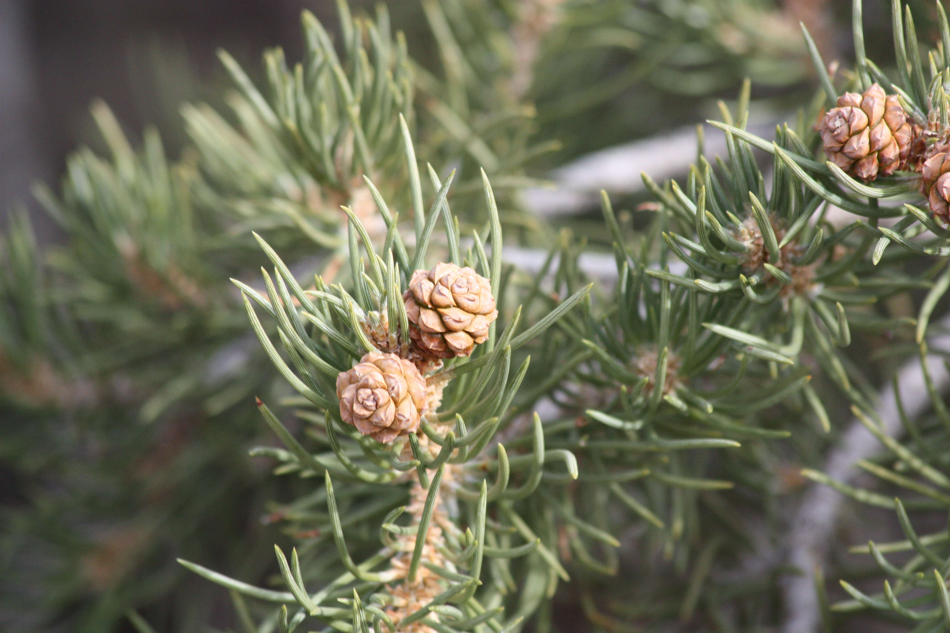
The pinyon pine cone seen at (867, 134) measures 0.8 inches across.
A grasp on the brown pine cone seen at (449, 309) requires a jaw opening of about 0.8 inches.
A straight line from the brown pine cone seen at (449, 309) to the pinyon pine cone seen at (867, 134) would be 4.0 inches long.
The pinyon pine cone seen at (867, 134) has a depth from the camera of 7.8 inches.
